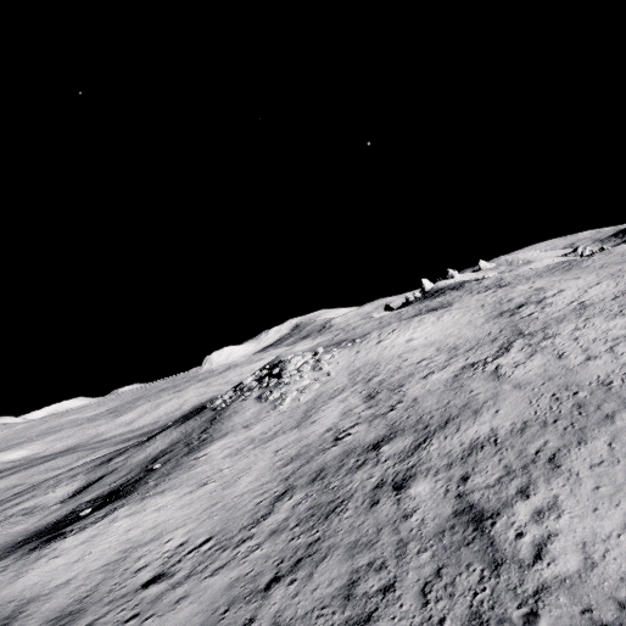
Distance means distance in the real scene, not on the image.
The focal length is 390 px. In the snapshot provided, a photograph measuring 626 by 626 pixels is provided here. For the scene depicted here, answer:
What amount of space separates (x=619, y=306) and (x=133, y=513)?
1253 inches

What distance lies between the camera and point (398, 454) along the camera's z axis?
17270 mm

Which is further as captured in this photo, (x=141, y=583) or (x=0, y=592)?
(x=0, y=592)

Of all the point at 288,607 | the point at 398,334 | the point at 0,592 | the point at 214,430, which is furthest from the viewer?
the point at 398,334

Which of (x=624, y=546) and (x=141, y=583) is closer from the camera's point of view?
(x=624, y=546)

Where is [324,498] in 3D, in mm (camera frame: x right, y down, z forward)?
(467, 7875, 15805)

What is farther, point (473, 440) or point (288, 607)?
point (473, 440)

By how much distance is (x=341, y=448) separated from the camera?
784 inches

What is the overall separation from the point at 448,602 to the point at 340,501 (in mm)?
6409

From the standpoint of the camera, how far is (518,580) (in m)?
9.29

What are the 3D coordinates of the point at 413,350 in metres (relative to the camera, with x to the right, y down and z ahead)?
(7.92, 3.17, 31.08)

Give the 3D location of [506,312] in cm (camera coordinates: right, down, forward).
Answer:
(1611, 20, 3334)

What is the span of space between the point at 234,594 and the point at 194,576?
259 cm

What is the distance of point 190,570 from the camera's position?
46.0 feet

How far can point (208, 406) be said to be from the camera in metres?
42.5

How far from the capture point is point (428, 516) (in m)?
12.6

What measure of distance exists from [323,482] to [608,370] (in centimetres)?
1384

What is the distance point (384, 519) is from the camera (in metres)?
13.3

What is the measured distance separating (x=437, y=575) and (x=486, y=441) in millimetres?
7013

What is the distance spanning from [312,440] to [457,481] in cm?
1004

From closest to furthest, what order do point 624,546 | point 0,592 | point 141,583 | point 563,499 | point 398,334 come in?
point 624,546 → point 563,499 → point 141,583 → point 0,592 → point 398,334

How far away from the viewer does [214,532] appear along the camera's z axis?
16.1 m

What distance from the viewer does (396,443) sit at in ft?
60.2
